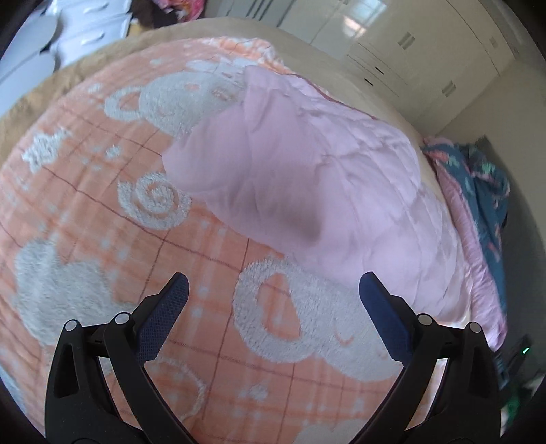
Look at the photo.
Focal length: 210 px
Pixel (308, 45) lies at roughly 97 centimetres from the camera.
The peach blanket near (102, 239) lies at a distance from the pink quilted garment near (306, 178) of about 18 centimetres.
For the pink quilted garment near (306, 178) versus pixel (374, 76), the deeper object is pixel (374, 76).
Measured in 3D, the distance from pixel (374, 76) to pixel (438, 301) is 253 centimetres.
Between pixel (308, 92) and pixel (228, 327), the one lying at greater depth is pixel (308, 92).
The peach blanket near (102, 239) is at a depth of 13 centimetres.
